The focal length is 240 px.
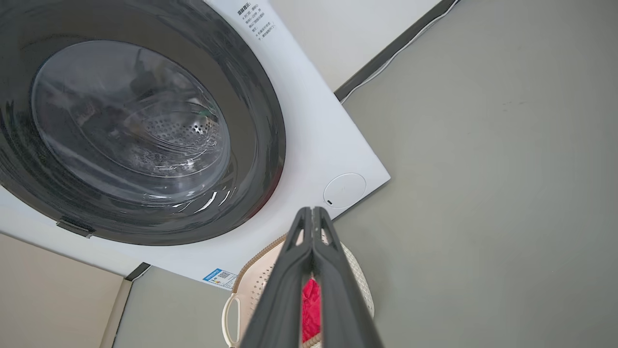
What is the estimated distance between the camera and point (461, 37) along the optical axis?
2.354 ft

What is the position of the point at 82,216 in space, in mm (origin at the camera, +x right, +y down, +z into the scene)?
(-431, 40, 446)

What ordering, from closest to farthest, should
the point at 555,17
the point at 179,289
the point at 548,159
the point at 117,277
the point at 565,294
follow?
1. the point at 565,294
2. the point at 548,159
3. the point at 555,17
4. the point at 179,289
5. the point at 117,277

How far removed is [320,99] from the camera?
16.49 inches

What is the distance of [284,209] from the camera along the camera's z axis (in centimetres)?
56.6

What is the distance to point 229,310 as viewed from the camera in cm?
52.0

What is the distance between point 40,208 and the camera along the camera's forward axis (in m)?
0.406

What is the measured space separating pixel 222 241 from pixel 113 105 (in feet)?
1.155

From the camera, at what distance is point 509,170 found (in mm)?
427

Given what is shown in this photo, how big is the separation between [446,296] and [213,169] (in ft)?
1.537

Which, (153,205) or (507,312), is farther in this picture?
(153,205)

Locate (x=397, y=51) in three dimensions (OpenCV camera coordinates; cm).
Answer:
(31.8, -51.3, 85.1)

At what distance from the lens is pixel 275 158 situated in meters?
0.437

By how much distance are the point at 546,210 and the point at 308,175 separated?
40.6 cm

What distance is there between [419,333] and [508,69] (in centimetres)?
61.3

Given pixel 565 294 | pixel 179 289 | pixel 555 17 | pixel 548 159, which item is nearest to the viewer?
pixel 565 294

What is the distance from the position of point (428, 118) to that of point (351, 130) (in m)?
0.290

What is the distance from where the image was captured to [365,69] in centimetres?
85.5

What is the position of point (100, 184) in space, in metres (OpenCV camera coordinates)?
(-0.395, -0.019, 0.447)

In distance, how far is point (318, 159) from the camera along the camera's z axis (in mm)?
496

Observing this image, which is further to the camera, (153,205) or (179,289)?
(179,289)

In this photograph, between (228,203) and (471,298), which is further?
(228,203)

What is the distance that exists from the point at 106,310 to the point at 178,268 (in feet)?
3.269
